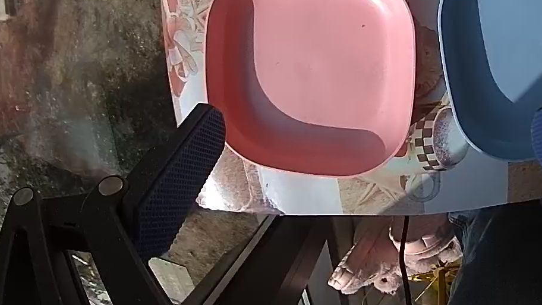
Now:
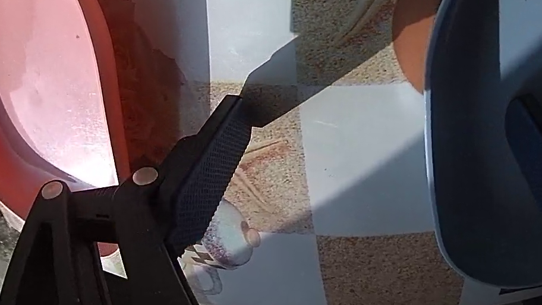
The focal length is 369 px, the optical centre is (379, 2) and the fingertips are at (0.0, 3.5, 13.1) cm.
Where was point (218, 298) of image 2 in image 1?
[432, 202]
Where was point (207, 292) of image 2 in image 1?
[425, 199]
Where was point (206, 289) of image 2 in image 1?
[426, 196]
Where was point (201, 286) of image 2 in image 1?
[422, 193]
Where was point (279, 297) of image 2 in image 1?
[476, 189]
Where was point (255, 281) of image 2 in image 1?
[465, 177]
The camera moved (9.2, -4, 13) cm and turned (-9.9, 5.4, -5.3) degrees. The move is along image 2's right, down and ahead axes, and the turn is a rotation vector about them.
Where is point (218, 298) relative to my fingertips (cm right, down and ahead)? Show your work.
Same point in image 1: (432, 202)
Lens distortion: too large to triangulate
Depth ≈ 13.7 cm
Right of the camera ≈ -8.7 cm
Down from the camera ≈ 16.1 cm
From the fingertips = (right, down, depth) − fingertips = (-8.7, 16.1, 13.7) − (0.0, 3.5, 13.1) = (-8.7, 12.6, 0.6) cm
Between the fingers? no
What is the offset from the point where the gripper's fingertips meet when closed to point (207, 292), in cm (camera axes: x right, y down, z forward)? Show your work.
Same point in image 1: (425, 199)
Lens distortion: too large to triangulate
Depth ≈ 13.6 cm
Right of the camera ≈ -9.3 cm
Down from the camera ≈ 15.7 cm
From the fingertips = (right, down, depth) − fingertips = (-9.3, 15.7, 13.6) − (0.0, 3.5, 13.1) = (-9.3, 12.2, 0.5) cm
Between the fingers? no
